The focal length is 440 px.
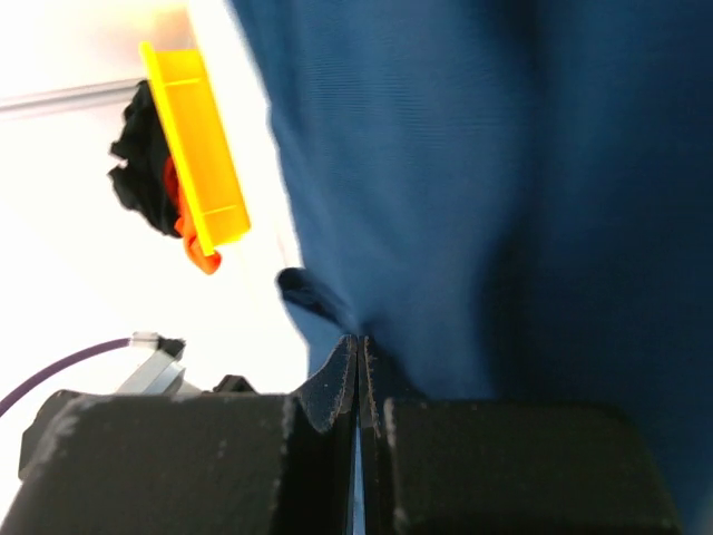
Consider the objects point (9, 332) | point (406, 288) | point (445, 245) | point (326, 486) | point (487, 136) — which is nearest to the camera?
point (326, 486)

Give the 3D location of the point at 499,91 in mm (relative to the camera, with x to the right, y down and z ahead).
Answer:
(25, -32, 78)

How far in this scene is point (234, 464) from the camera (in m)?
0.031

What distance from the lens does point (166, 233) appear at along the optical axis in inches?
22.37

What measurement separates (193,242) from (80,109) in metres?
0.419

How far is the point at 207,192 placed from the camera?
0.499 m

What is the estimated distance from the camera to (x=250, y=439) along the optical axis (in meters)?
0.032

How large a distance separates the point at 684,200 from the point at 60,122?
91.5 centimetres

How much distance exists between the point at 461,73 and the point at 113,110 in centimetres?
85.9

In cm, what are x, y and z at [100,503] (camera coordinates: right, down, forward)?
(-1.8, 1.6, 3.0)

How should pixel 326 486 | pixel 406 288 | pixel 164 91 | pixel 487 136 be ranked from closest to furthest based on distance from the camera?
pixel 326 486 < pixel 487 136 < pixel 406 288 < pixel 164 91

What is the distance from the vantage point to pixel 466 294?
0.334 ft

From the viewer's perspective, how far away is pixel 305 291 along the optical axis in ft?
0.693

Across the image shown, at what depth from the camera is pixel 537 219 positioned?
0.082 meters

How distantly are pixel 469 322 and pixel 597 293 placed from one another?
0.032 m

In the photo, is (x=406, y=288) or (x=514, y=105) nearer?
(x=514, y=105)

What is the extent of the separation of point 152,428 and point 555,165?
72 millimetres

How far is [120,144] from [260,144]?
0.918 ft

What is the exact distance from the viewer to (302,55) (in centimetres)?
12.8

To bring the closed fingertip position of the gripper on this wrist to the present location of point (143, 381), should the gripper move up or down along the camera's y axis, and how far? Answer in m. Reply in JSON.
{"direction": "down", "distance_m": 0.058}

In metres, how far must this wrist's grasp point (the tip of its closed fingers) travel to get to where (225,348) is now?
0.869

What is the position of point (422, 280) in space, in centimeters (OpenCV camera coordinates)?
(1.6, 0.3, 11.8)

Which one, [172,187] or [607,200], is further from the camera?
[172,187]

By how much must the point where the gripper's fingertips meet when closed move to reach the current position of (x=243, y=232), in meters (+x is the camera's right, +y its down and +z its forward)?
(-0.142, -0.063, 0.377)

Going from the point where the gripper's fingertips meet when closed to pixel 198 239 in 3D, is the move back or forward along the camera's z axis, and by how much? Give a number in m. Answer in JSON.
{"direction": "forward", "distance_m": 0.349}

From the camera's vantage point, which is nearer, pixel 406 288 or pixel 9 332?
pixel 406 288

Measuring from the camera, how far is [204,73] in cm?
48.6
